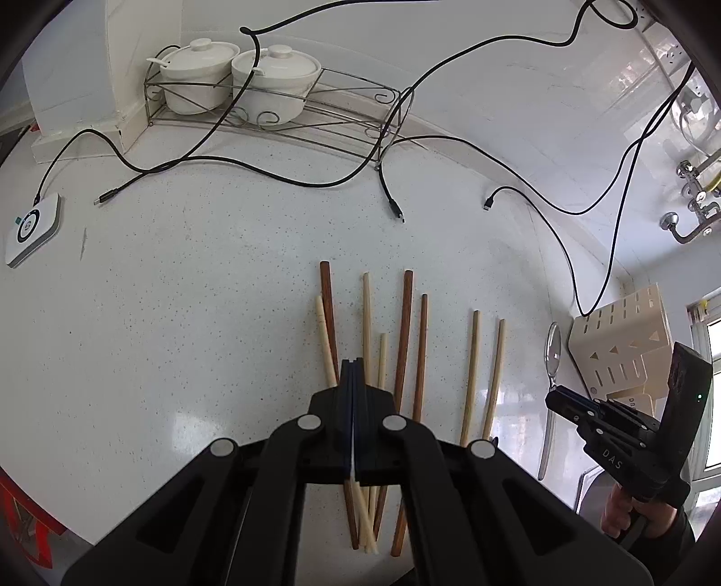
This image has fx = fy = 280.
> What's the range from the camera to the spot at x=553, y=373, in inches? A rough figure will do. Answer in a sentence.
From where the picture was taken, the spot at x=553, y=373 is about 8 inches away.
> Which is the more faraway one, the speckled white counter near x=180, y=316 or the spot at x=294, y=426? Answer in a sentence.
Comparing how far the speckled white counter near x=180, y=316 and the spot at x=294, y=426 are from the camera, the farther is the speckled white counter near x=180, y=316.
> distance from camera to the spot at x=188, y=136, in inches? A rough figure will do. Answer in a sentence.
The range from the camera to the spot at x=188, y=136 is 9 inches.
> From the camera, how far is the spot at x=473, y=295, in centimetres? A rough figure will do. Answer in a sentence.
Measured from the camera, the spot at x=473, y=295 is 29 centimetres away.
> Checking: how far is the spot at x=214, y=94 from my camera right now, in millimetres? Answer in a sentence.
The spot at x=214, y=94 lies at roughly 211 millimetres from the camera.
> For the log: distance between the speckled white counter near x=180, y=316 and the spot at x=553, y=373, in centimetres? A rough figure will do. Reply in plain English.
Straight-line distance, the speckled white counter near x=180, y=316 to the spot at x=553, y=373: 32 centimetres.
